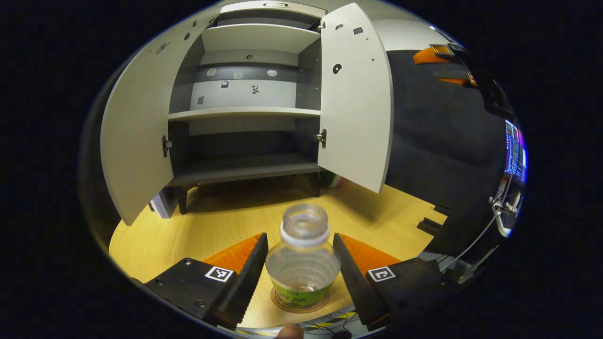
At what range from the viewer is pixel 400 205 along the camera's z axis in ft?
1.551

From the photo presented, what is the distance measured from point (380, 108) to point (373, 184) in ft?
0.594

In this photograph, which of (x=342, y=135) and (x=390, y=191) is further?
(x=390, y=191)

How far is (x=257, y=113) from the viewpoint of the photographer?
387 millimetres

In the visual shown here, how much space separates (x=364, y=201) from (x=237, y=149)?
555mm

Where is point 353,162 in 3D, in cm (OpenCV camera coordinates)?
(12.6, -2.6, 34.4)

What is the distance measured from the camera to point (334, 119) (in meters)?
0.383

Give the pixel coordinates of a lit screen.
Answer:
(516, 155)

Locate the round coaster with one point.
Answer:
(301, 308)

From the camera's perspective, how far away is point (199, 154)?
1.695 feet

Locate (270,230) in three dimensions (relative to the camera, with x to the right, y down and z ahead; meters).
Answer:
(-0.076, 0.166, 0.343)

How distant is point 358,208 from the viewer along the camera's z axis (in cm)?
46.2

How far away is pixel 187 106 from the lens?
0.402 m

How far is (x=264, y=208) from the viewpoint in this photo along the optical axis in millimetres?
440

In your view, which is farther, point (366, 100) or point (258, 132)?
point (258, 132)

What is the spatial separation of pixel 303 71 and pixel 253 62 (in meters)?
0.244

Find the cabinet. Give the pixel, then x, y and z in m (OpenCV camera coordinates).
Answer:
(245, 113), at (-0.157, -0.188, 0.376)

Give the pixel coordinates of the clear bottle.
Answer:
(303, 263)

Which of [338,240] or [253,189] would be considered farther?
[253,189]

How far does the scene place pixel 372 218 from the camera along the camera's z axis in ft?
1.325

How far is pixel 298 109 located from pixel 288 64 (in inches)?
17.34
